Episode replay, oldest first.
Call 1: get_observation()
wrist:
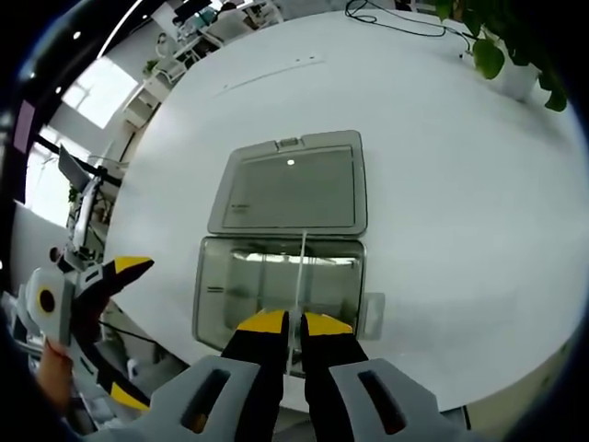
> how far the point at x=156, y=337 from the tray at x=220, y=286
21.0 cm
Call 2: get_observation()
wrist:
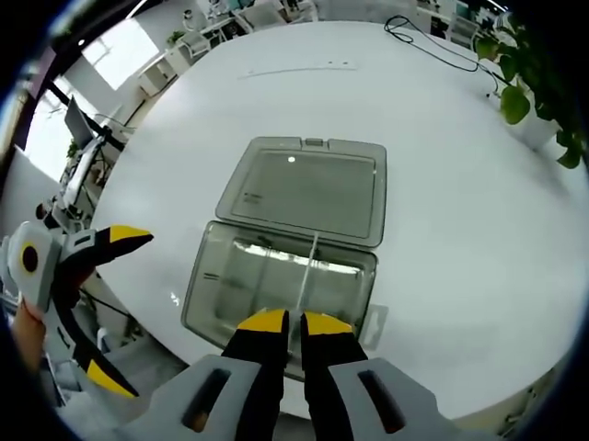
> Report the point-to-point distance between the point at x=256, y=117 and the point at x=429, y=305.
35.8 cm
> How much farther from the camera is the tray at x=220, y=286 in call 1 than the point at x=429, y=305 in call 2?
6.1 cm
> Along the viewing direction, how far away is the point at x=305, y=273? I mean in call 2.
18.2 cm
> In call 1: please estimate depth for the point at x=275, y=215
18.9 cm
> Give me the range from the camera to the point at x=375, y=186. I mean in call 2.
17.3 cm
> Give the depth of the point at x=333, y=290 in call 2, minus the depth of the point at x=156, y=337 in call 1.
-6.5 cm
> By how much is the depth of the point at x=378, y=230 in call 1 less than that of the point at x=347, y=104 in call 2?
7.7 cm
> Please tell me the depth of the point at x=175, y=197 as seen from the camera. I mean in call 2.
27.3 cm
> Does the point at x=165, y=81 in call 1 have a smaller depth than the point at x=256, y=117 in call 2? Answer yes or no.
No
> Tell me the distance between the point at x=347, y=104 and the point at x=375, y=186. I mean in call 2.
16.9 cm
